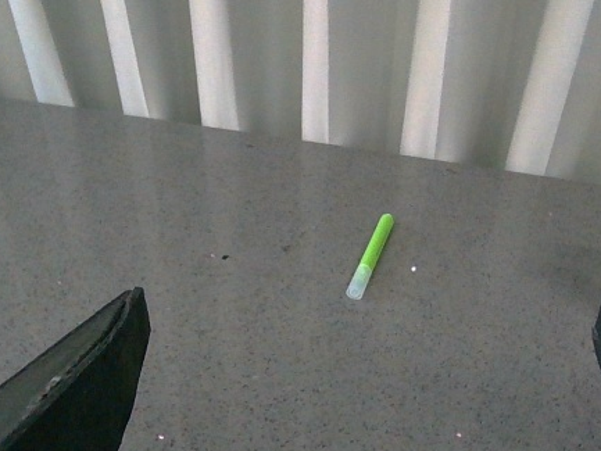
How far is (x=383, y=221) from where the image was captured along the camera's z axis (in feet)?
1.955

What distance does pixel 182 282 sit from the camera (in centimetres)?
52.9

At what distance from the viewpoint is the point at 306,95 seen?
0.743 metres

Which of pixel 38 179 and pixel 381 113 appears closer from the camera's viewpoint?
pixel 38 179

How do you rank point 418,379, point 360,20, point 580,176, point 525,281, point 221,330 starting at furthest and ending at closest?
point 580,176
point 360,20
point 525,281
point 221,330
point 418,379

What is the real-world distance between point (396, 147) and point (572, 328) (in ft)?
1.185

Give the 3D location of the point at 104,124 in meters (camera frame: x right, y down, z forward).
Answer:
(-0.290, -0.151, 0.822)

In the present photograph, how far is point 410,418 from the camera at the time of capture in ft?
1.339

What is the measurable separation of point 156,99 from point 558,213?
57.9 centimetres

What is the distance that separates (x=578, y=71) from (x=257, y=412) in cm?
51.9

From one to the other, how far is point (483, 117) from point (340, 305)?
366 mm

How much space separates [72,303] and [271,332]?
0.600ft

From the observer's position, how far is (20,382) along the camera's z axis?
0.245ft

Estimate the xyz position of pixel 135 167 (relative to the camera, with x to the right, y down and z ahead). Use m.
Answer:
(-0.212, -0.075, 0.713)

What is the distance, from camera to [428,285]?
0.529 meters

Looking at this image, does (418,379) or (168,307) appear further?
(168,307)

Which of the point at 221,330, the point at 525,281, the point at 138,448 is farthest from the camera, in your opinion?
the point at 525,281

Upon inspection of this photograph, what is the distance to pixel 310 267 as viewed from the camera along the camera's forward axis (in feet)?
1.806

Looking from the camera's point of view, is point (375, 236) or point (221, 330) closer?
point (221, 330)

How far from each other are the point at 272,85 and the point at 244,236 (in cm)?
27.6

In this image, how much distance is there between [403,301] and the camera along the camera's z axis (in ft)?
1.674

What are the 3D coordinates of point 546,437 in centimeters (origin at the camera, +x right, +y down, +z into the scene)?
(17.5, 15.1, 39.5)

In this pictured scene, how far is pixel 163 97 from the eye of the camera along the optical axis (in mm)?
834
